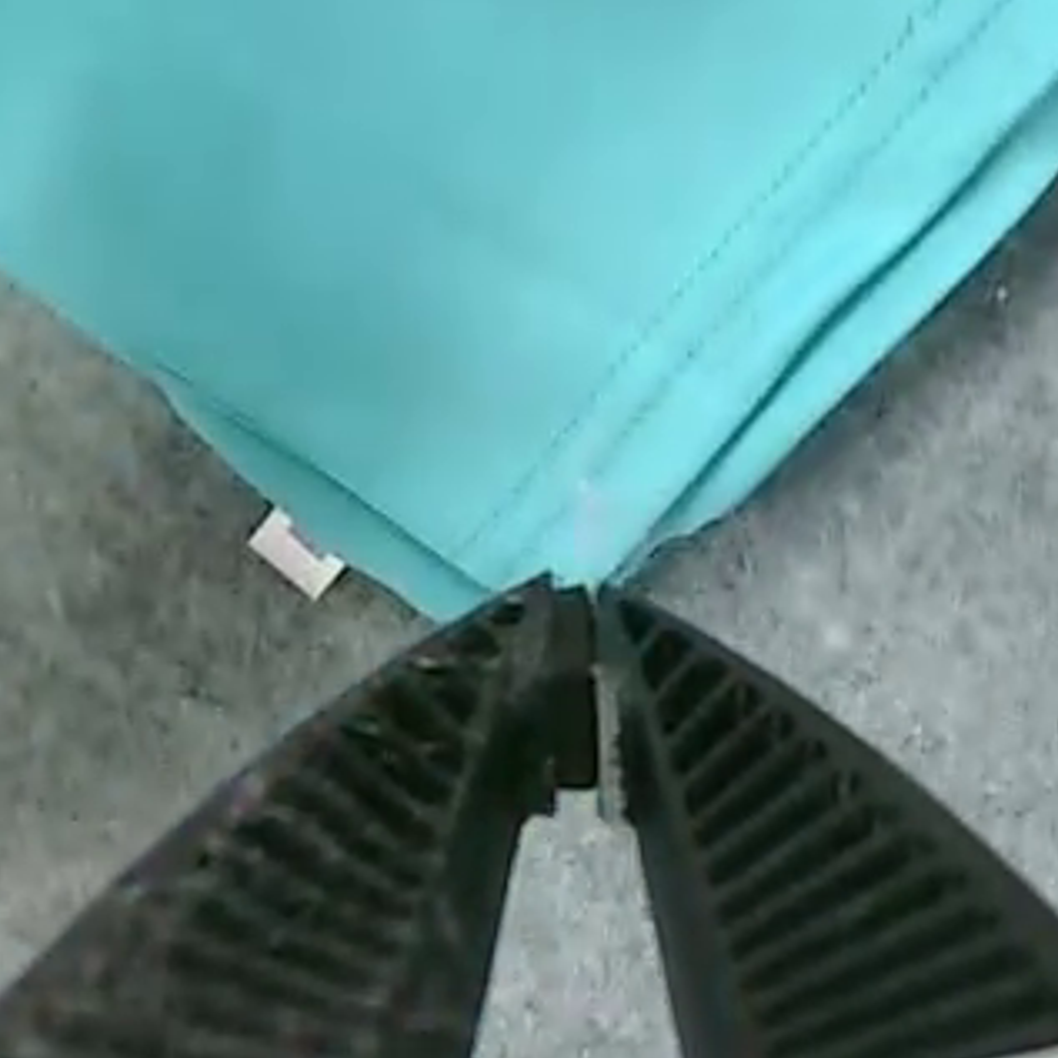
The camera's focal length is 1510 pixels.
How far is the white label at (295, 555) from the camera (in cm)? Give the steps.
Physical size ≈ 1.5 cm
Edges: (258, 524), (332, 586)
Apparent size = √((332 - 258)² + (586 - 524)²) = 97 px
Depth = focal length × physical size / apparent size = 1510 × 1.5 / 97 = 23.4 cm
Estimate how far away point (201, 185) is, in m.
0.21
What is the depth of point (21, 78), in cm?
20.6
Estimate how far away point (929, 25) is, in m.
0.21
